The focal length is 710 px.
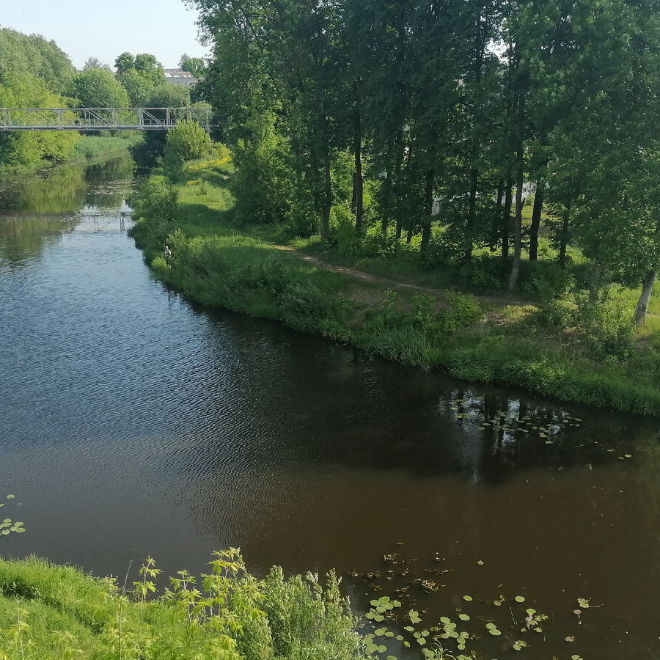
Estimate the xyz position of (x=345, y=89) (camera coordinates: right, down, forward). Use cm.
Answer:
(64, -1029, 3103)

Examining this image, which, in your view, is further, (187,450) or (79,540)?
(187,450)

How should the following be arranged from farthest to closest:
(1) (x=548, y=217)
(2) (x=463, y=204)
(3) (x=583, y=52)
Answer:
(1) (x=548, y=217) → (2) (x=463, y=204) → (3) (x=583, y=52)

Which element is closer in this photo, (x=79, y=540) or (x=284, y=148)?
(x=79, y=540)

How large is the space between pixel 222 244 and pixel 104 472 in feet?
65.9

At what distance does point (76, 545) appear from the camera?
13.7 m

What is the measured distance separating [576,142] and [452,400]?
8627 mm

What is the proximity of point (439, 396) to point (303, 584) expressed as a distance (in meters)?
12.6

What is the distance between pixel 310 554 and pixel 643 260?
14102 mm

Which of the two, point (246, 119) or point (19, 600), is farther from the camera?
point (246, 119)

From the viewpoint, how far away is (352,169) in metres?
36.5

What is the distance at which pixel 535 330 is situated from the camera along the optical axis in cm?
2401

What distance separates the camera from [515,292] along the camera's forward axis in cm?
2723

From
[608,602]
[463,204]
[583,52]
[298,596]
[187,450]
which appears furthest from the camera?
[463,204]

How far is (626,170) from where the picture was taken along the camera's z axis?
2139 centimetres

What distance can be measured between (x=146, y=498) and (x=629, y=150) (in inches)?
657

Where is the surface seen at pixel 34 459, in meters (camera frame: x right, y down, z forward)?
(-7.28, 3.19, 16.93)

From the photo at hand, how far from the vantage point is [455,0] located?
24831 mm

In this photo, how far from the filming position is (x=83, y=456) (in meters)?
17.2

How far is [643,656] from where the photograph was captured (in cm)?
1159

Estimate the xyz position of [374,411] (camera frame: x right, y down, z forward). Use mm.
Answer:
(1310, 2437, 21019)

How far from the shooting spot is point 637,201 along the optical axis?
2141cm

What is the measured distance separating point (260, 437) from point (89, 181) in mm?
61517
